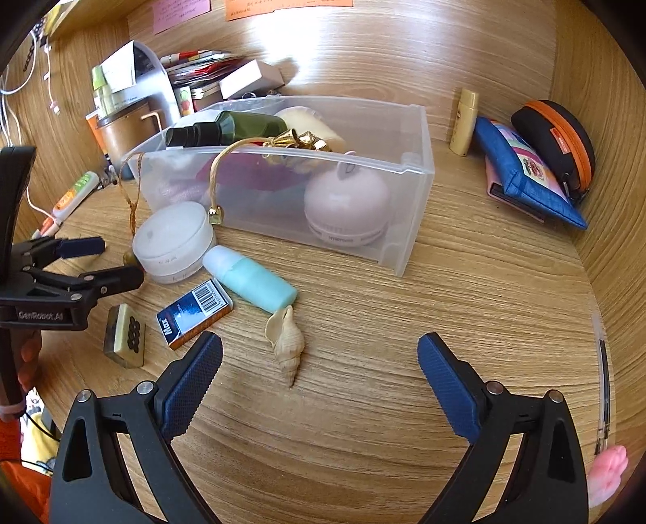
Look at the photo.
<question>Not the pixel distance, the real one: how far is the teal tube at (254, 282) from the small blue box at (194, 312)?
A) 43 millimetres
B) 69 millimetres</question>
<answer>A)</answer>
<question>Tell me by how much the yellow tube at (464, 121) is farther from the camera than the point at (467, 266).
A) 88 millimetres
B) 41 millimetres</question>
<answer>A)</answer>
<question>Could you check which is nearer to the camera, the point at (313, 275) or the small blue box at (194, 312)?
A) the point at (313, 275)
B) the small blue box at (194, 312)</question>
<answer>B)</answer>
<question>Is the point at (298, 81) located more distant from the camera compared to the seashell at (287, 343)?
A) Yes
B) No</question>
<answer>A)</answer>
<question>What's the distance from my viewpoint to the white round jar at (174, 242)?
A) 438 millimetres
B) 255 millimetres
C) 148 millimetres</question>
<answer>C)</answer>
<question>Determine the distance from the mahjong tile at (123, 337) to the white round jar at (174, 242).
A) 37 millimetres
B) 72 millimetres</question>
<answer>B)</answer>
